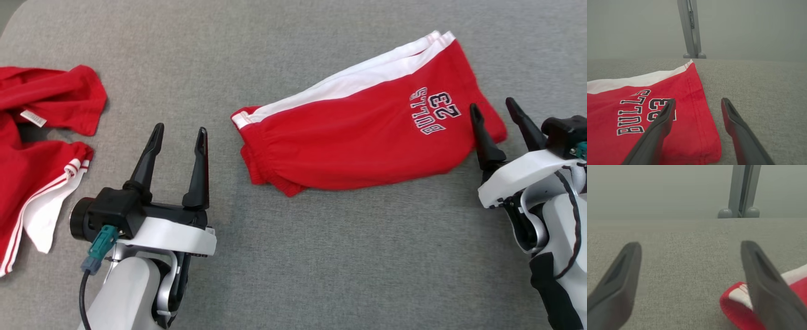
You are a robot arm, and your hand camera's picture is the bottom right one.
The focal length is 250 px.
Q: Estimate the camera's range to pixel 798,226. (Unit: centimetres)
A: about 36.8 cm
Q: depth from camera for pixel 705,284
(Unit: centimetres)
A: about 24.9 cm
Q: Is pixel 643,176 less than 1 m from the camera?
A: yes
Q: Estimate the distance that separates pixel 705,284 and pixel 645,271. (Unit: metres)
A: about 0.065 m
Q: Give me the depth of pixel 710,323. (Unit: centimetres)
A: about 21.1 cm
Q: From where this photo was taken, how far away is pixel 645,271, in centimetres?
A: about 26.5 cm
